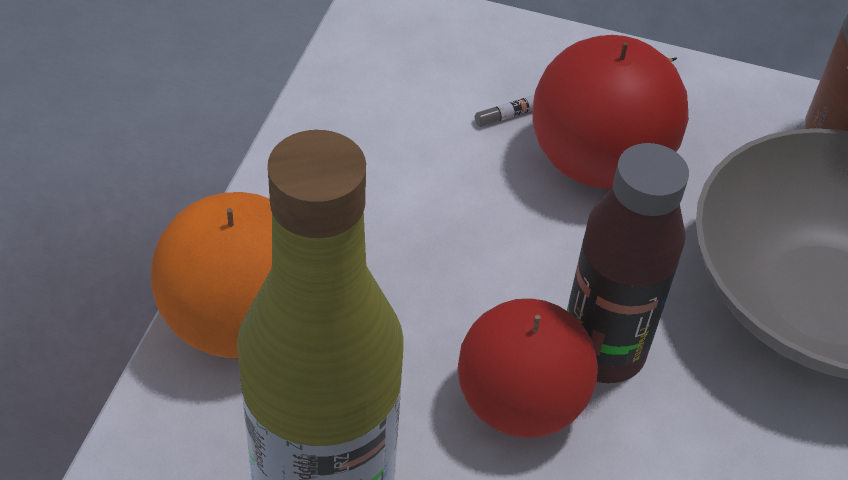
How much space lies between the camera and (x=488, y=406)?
561 mm

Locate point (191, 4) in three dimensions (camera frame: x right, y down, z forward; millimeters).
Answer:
(-334, -339, 1807)

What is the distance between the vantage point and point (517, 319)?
0.564 metres

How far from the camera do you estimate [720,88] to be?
29.68 inches

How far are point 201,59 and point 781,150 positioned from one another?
1193 millimetres

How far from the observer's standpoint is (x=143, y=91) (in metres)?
1.689

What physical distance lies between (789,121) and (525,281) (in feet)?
0.673

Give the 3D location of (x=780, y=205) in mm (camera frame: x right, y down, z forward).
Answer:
(192, -19, 676)

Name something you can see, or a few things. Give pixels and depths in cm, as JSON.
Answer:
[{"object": "bottle", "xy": [630, 259], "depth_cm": 54.3}]

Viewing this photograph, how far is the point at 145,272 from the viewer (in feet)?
4.901

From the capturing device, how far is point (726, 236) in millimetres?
655

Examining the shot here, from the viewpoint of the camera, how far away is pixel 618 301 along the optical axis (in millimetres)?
564

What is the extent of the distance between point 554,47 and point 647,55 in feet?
0.398

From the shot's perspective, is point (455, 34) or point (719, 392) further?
point (455, 34)

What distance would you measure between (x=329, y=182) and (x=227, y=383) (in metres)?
0.250

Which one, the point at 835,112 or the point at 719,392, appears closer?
the point at 719,392

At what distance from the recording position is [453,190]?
2.264ft

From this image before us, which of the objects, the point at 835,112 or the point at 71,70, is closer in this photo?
the point at 835,112
